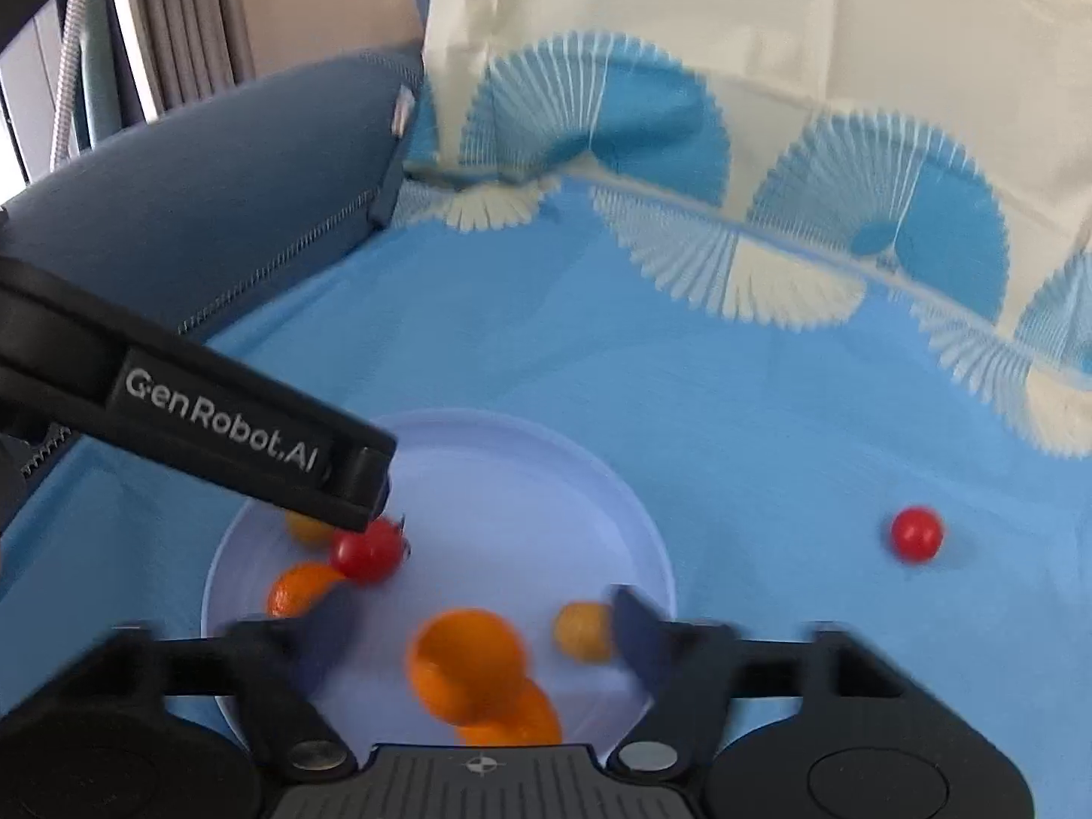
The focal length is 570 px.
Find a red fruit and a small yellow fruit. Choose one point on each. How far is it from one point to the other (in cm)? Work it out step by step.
Red fruit: pixel (918, 531), depth ≈ 22.7 cm
Small yellow fruit: pixel (584, 622), depth ≈ 21.2 cm
Difference across the image ≈ 18.8 cm
Depth difference = 22.7 - 21.2 = 1.5 cm
Distance = √(difference across the image² + depth difference²) = √(18.8² + 1.5²) = 18.9 cm
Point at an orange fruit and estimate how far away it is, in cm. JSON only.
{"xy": [466, 660], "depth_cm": 12.9}
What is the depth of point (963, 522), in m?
0.24
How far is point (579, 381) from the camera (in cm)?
33.4
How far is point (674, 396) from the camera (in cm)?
32.3
